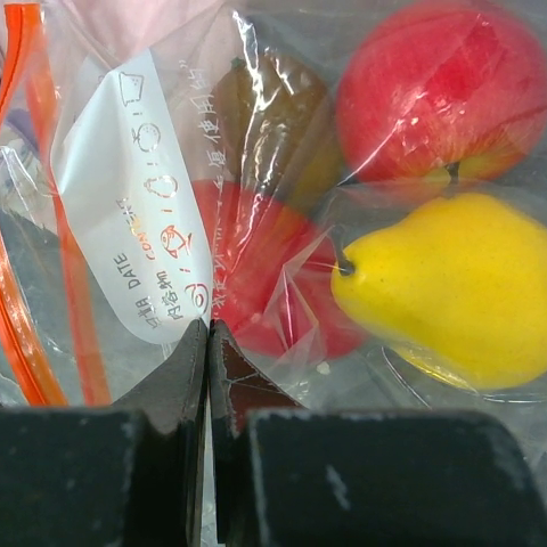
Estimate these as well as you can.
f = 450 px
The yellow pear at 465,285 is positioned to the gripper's right.
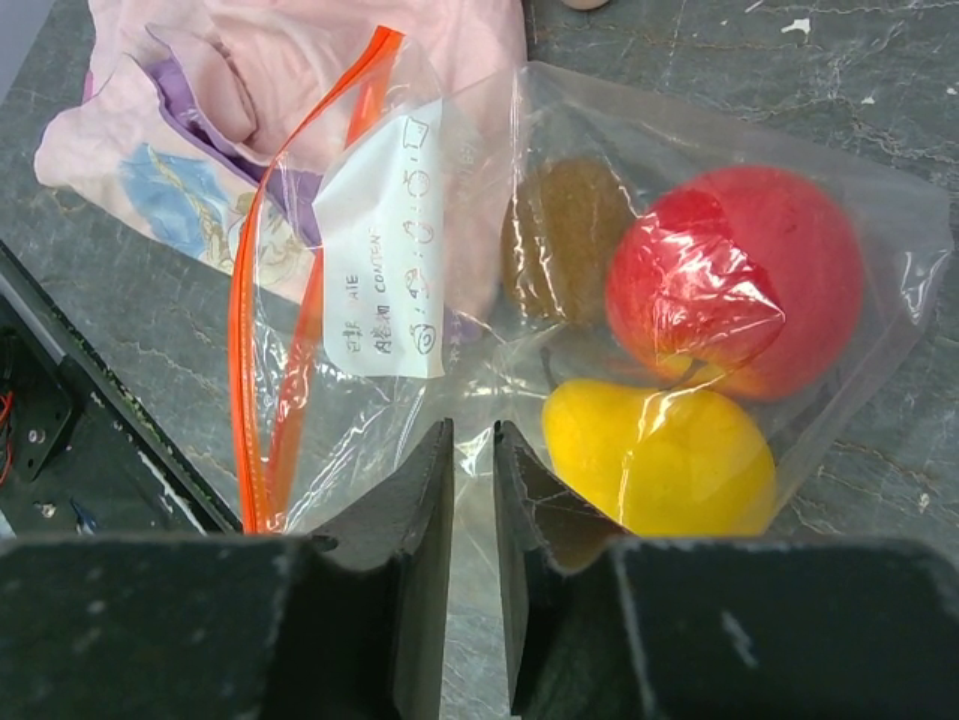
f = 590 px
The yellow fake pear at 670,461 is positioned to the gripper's right.
